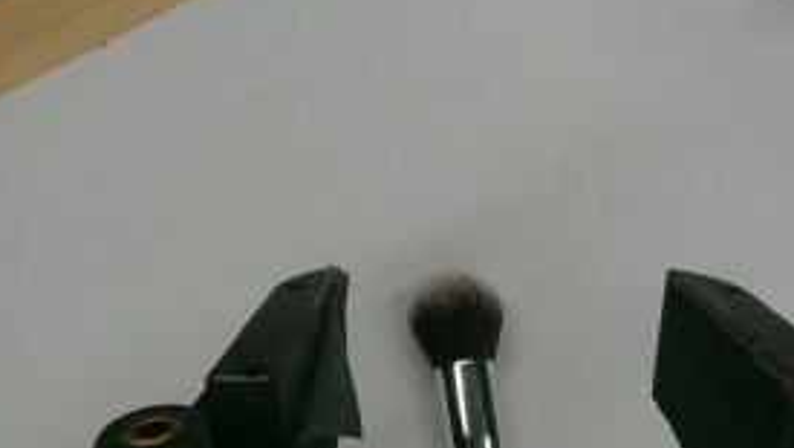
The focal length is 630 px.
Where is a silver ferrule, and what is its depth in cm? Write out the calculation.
Location: (466, 380)
Edges: (453, 442), (498, 436)
Size in pixels = √((498 − 453)² + (442 − 436)²) = 45 px
Physical size ≈ 1.5 cm
Distance from the camera = focal length × physical size / size in pixels = 630 × 1.5 / 45 = 21.0 cm
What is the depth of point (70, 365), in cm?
23.9
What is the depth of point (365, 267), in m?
0.248
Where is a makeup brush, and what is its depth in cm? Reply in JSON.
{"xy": [457, 313], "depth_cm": 21.6}
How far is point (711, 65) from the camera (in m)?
0.273
